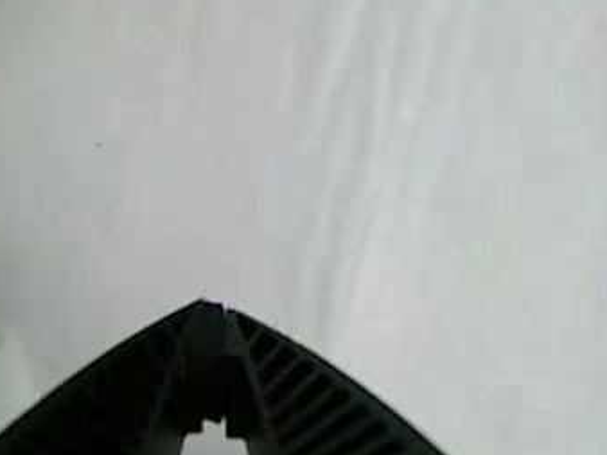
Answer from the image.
Operator: What's the distance from my viewpoint to the surface at column 266, row 270?
Robot: 0.217 m
Operator: Can you see whether the surface at column 457, row 62 or the surface at column 543, row 356 is farther from the camera?
Robot: the surface at column 543, row 356
Operator: Please estimate how far the surface at column 361, row 312 lies from the surface at column 320, row 252.
Robot: 0.021 m
Operator: Range to the surface at column 588, row 155?
Robot: 0.208 m
